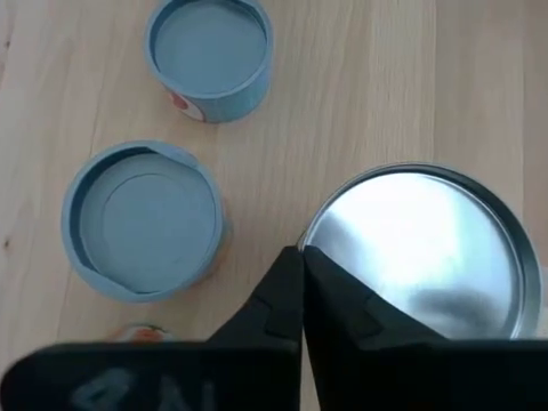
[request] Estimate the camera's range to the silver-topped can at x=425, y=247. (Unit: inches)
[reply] It's 4.6 inches away.
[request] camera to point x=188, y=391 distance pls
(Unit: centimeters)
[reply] Roughly 3.5 centimeters.
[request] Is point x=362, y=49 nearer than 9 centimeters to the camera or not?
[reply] Nope.
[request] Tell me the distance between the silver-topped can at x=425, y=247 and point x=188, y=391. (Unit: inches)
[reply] I'd say 4.0 inches.
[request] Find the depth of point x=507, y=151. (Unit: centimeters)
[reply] I'd say 25.8 centimeters.
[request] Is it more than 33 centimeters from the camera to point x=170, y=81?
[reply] Nope.
